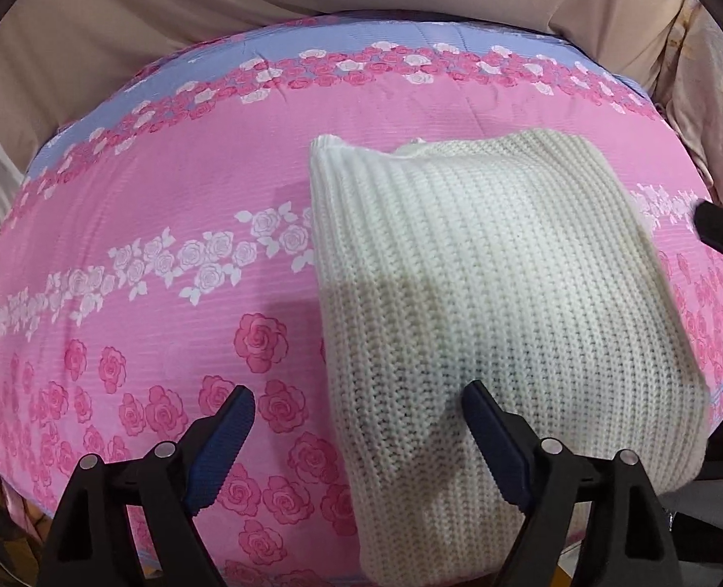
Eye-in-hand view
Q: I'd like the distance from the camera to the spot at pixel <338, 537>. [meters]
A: roughly 0.132 m
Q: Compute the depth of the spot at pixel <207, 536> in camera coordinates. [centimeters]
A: roughly 12.8 cm
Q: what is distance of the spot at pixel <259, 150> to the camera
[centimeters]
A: roughly 24.1 cm
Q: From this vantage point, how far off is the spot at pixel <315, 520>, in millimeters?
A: roughly 137 mm
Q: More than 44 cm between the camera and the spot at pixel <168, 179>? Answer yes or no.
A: no
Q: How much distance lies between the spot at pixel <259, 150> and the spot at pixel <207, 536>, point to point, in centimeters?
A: roughly 30.6 cm
